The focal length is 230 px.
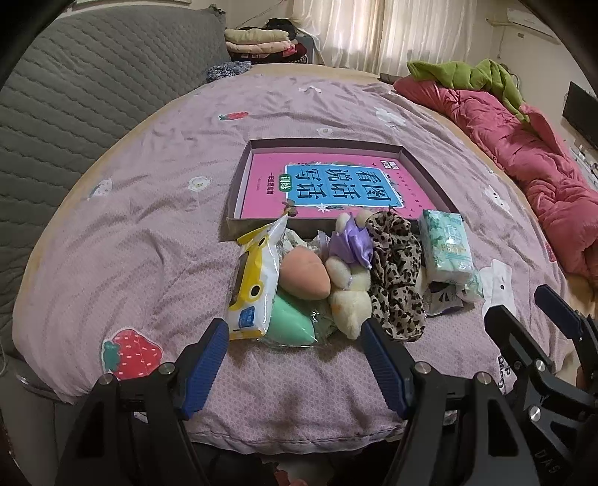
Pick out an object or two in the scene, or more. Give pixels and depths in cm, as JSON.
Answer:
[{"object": "purple bow", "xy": [353, 243], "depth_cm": 17.0}, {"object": "green sponge", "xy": [290, 322], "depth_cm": 17.9}, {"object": "shallow box", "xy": [239, 180], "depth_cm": 30.3}, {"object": "yellow wipes packet", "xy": [254, 284], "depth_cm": 17.1}, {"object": "pink book", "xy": [329, 187], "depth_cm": 32.2}, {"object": "tissue pack", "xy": [447, 247], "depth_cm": 18.9}]

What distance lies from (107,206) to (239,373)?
32.8cm

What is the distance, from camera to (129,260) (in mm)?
223

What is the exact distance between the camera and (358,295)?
0.18 m

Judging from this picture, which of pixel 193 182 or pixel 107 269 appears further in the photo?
pixel 193 182

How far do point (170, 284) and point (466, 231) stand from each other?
41.0cm

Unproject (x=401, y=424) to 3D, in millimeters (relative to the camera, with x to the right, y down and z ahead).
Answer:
(100, 155, 161)

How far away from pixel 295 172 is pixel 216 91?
622 mm

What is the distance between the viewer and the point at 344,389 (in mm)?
172

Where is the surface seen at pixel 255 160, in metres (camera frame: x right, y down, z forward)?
(-0.071, -0.177, 0.371)

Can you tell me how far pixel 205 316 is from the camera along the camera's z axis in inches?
7.89

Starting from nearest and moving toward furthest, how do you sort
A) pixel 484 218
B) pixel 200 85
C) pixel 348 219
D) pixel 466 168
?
pixel 348 219 → pixel 484 218 → pixel 466 168 → pixel 200 85

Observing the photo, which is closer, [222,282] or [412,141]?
[222,282]

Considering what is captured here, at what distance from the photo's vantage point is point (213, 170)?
346mm

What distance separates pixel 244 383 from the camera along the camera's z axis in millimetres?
172

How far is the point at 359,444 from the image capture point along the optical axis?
0.17m

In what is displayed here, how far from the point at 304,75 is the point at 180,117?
0.78 meters

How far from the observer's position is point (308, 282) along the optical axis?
0.17 m
